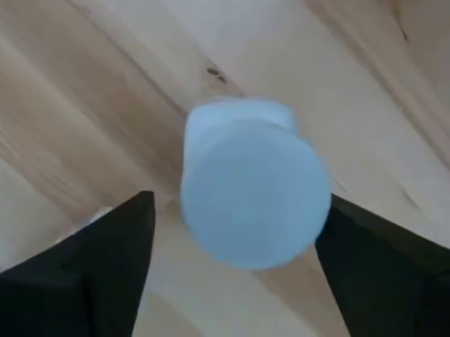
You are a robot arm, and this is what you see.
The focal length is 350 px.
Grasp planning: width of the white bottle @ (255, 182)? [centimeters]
roughly 4 centimeters
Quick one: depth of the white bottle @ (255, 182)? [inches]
roughly 3 inches
